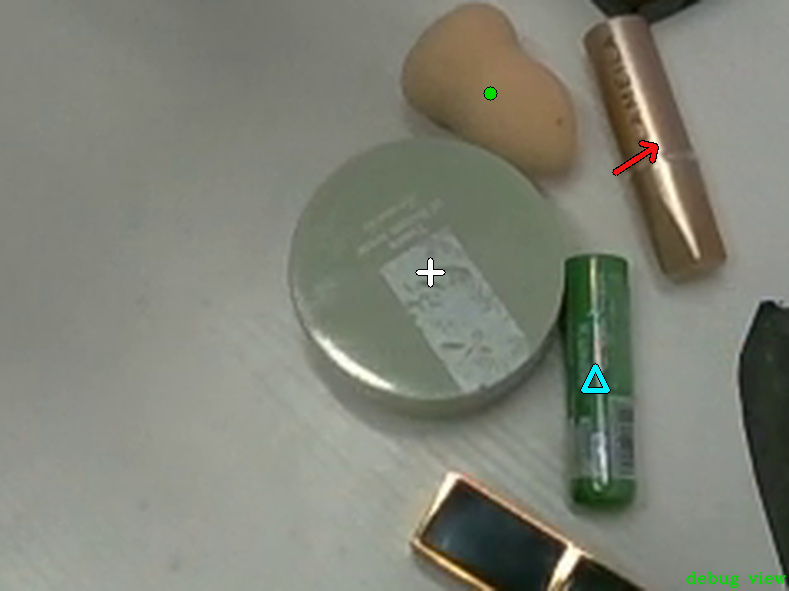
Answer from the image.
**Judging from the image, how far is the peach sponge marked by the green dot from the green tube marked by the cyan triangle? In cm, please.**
8.4 cm

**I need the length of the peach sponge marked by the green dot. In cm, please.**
5.3 cm

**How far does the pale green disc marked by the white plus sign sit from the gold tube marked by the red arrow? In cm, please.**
7.7 cm

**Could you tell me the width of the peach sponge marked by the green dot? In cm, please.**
3.0 cm

